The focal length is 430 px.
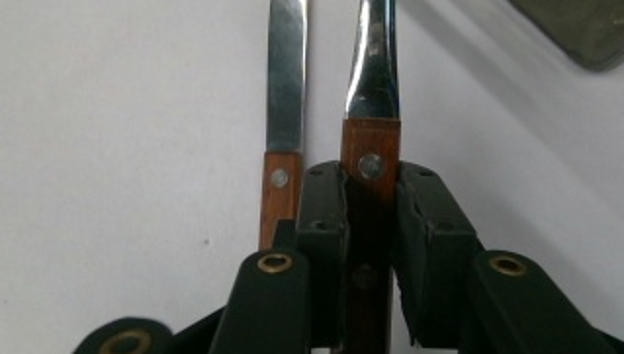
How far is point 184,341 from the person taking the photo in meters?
0.064

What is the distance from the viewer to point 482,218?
0.141 meters

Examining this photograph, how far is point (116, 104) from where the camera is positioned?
16.6 centimetres

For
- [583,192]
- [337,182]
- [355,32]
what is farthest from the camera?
[355,32]

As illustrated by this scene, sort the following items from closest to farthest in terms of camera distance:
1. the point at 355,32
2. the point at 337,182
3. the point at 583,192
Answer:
1. the point at 337,182
2. the point at 583,192
3. the point at 355,32

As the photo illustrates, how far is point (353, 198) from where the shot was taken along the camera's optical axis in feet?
0.304

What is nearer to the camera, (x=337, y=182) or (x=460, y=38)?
(x=337, y=182)

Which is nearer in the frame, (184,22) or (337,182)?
(337,182)

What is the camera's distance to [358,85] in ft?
0.297

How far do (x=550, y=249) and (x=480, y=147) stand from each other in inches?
1.57

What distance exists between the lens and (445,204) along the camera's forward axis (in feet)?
0.259

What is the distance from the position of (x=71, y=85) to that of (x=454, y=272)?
16.3 cm

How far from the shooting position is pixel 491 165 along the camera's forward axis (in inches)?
5.64

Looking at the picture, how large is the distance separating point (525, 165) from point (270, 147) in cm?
8.8

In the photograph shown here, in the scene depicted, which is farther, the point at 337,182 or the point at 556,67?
the point at 556,67

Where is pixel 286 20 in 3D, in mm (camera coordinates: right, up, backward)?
(-10, 60, -161)

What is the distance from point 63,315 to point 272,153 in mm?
95

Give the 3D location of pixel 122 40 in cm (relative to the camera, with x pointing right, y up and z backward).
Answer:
(-7.6, 5.5, -17.0)

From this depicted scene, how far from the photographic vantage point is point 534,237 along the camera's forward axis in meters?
0.138

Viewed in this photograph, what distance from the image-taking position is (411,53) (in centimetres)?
15.4

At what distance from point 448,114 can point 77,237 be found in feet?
0.466

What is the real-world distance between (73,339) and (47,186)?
0.057 meters

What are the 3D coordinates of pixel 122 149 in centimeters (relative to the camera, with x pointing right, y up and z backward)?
(-7.2, 1.0, -16.2)
